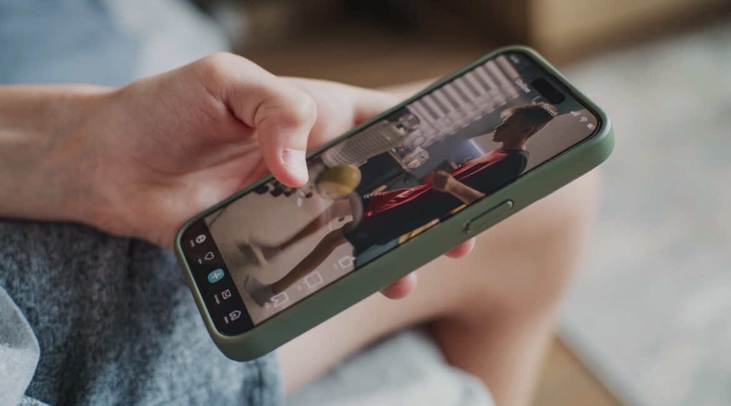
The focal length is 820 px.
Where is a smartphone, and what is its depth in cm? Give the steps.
Location: (387, 199)
Opposite edges: (197, 302), (581, 94)
Size in pixels = sqrt((581 - 197)^2 + (302 - 94)^2) = 437 px
True size ≈ 14.1 cm
Distance from the camera = focal length * true size / size in pixels = 820 * 14.1 / 437 = 26.5 cm
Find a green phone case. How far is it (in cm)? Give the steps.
Location: (420, 243)
Opposite edges: (215, 341), (606, 119)
Size in pixels = sqrt((606 - 215)^2 + (341 - 119)^2) = 450 px
True size ≈ 13.9 cm
Distance from the camera = focal length * true size / size in pixels = 820 * 13.9 / 450 = 25.3 cm
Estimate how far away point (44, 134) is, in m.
0.287
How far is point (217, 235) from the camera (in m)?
0.276
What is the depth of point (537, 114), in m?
0.268
